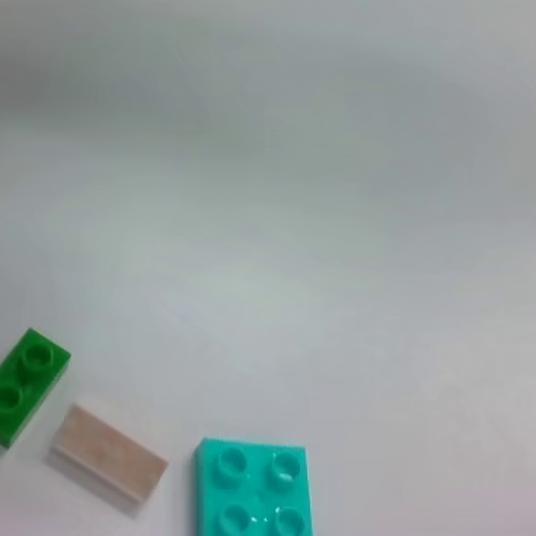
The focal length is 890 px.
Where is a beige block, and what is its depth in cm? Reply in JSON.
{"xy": [109, 459], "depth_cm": 24.6}
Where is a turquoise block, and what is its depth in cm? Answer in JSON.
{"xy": [255, 487], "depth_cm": 24.9}
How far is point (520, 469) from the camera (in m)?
0.276
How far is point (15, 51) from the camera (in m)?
0.338
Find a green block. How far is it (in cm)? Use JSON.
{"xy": [19, 385], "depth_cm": 25.3}
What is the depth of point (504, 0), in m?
0.416
